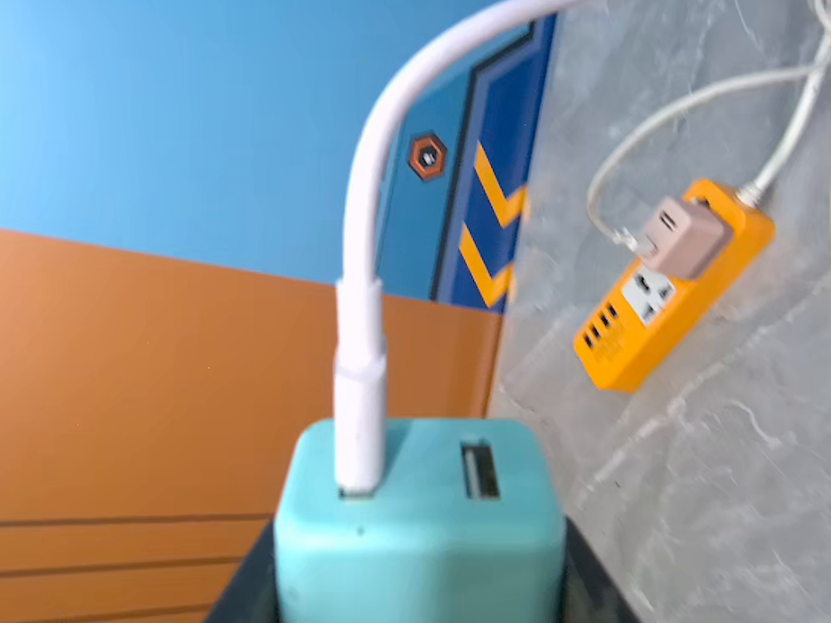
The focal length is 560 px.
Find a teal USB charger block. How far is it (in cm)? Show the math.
Pixel: (415, 573)
Endpoints: (276, 579), (561, 575)
Span in pixels = √((561 − 276)² + (579 − 575)²) = 285 px
True span ≈ 3.9 cm
Depth = focal length × true span / span in pixels = 560 × 3.9 / 285 = 7.7 cm
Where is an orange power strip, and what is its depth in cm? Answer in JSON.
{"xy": [652, 307], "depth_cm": 39.1}
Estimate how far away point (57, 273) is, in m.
0.424
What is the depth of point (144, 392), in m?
0.453
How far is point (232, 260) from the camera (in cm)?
48.3
